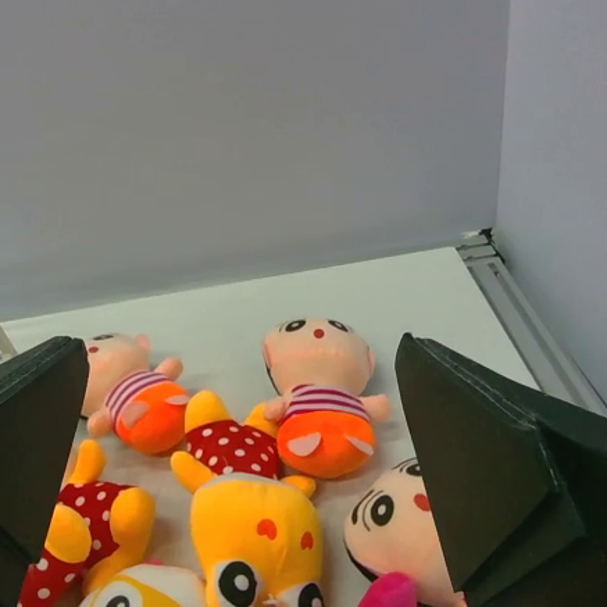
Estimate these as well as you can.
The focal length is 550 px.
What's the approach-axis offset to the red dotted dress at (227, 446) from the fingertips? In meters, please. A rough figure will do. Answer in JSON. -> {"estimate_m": 0.11}
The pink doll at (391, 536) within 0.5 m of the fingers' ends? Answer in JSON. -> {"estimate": true}
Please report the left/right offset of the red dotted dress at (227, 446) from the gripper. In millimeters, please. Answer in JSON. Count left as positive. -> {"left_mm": 10}
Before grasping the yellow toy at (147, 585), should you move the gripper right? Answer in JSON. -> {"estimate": false}
